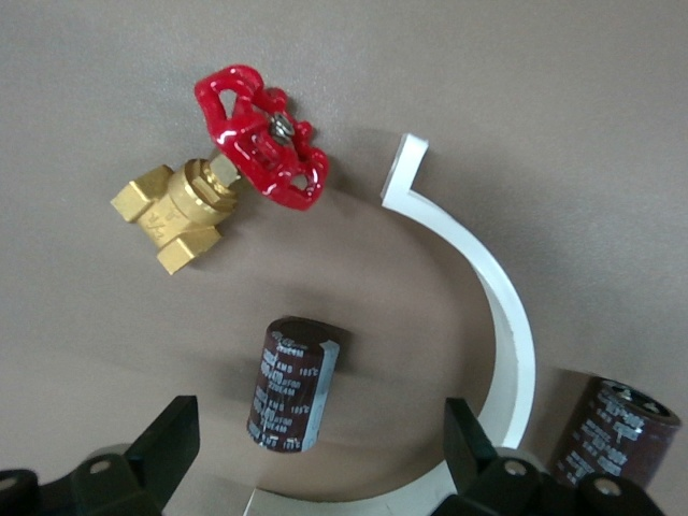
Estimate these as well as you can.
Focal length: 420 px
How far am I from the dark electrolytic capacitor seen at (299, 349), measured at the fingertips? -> 3.3 cm
